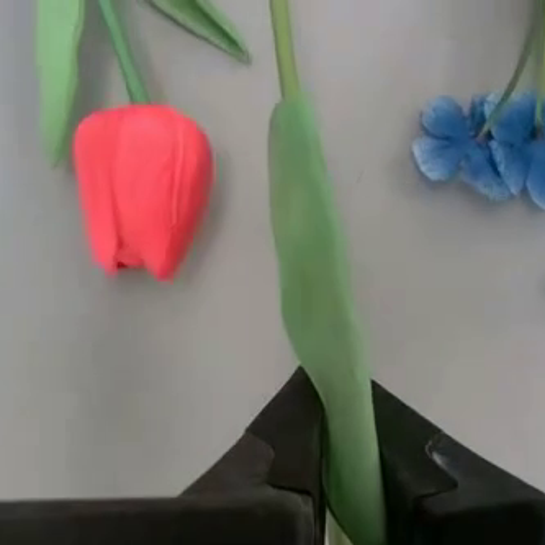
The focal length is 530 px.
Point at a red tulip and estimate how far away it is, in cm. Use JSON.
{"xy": [141, 146], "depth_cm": 12.8}
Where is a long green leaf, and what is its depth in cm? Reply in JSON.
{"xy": [58, 27], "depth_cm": 13.8}
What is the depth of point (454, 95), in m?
0.166
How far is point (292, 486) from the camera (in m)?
0.060
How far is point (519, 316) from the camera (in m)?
0.166
